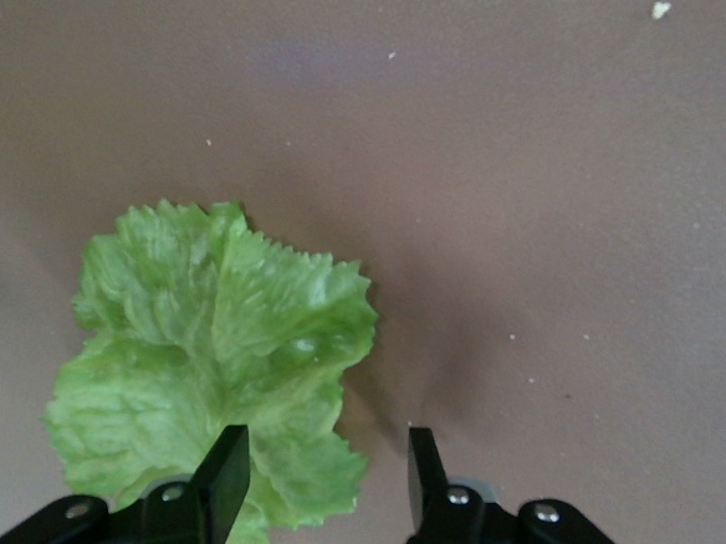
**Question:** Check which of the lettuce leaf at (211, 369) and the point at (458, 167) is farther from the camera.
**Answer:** The lettuce leaf at (211, 369), by depth.

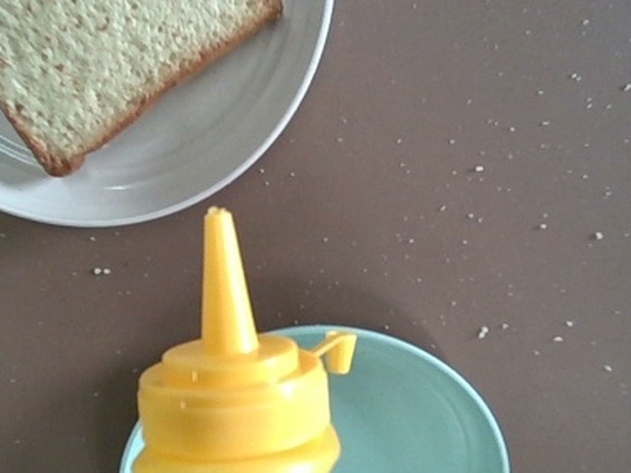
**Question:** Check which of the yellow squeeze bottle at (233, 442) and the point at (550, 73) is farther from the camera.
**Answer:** The point at (550, 73), by depth.

